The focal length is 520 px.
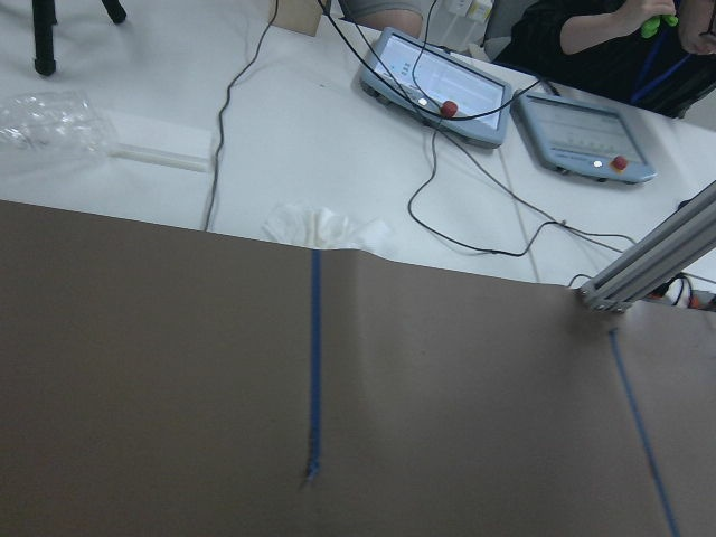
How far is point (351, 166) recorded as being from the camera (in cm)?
79.7

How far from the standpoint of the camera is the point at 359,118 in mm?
864

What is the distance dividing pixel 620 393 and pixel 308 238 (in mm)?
443

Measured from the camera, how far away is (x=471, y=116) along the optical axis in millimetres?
955

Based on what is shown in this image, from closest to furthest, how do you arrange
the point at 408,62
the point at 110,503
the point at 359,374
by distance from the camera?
the point at 110,503 < the point at 359,374 < the point at 408,62

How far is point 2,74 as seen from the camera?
0.62 metres

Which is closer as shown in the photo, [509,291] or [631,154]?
[509,291]

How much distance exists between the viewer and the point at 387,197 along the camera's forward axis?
786mm

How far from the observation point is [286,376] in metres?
0.51

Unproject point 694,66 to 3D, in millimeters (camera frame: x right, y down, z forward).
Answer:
(762, -466, 1174)

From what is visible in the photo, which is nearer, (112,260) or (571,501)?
(112,260)

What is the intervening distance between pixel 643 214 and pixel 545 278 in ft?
1.29

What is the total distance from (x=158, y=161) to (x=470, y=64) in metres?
0.72

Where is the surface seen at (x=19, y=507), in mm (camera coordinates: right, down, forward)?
(-233, 162, 355)

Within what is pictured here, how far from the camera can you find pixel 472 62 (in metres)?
1.10

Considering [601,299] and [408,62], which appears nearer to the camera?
[601,299]

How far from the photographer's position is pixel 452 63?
103.4 centimetres

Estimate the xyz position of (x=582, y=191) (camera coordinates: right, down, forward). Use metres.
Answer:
(0.451, -0.161, 1.049)

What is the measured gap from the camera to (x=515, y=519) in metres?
0.55

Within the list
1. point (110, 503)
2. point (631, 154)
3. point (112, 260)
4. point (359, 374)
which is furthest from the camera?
point (631, 154)

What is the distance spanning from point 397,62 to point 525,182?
0.33m

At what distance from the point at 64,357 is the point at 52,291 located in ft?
0.20

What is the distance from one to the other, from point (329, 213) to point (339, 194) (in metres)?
0.05
